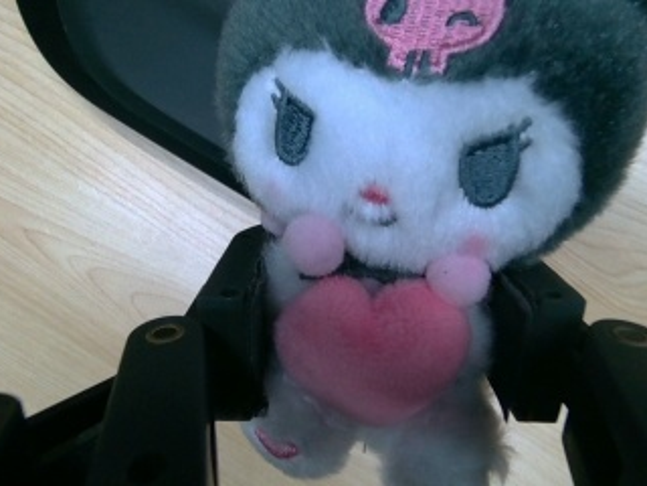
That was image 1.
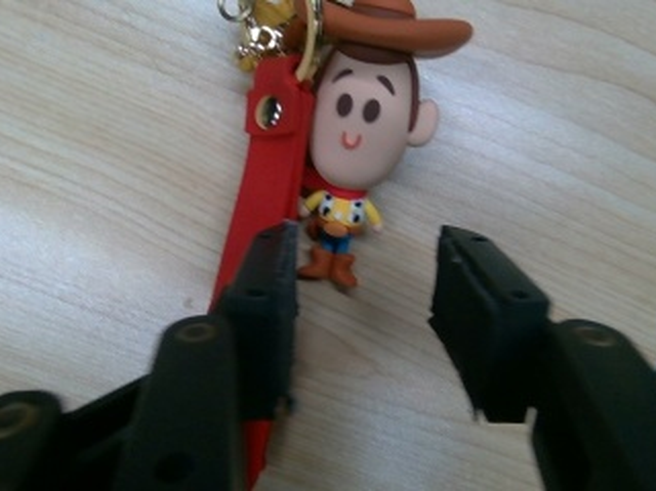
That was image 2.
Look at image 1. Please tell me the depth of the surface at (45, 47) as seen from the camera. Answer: 21.8 cm, roughly.
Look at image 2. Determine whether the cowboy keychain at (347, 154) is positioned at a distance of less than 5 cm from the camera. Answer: No.
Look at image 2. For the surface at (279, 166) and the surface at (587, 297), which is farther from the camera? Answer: That's the surface at (587, 297).
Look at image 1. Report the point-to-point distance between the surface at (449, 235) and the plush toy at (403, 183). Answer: Best guess: 1.2 cm.
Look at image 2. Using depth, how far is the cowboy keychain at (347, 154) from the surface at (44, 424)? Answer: About 7.7 cm.
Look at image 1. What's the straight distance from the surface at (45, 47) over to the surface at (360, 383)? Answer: Somewhere around 23.4 cm.
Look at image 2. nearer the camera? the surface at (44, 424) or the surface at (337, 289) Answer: Closer: the surface at (44, 424)
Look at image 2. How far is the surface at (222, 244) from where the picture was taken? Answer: Its depth is about 12.1 cm.
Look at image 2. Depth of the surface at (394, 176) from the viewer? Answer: 12.6 cm, roughly.
